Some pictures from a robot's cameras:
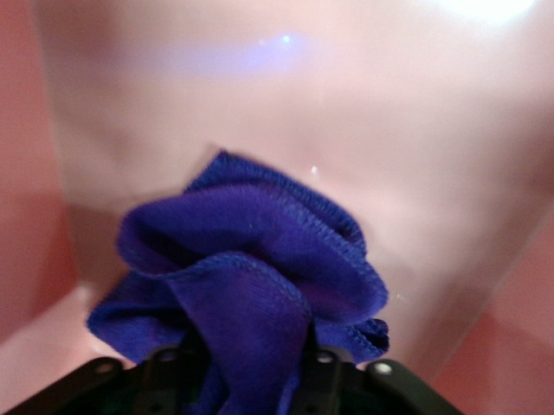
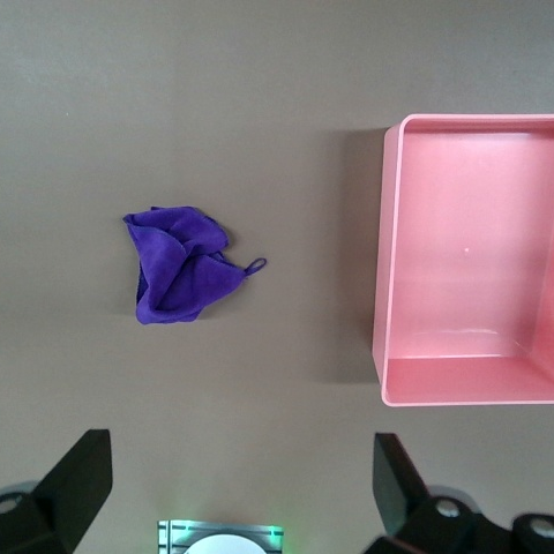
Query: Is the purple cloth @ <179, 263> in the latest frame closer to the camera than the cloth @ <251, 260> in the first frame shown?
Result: no
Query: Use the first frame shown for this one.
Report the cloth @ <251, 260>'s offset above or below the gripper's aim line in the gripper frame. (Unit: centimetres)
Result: up: 4.2 centimeters
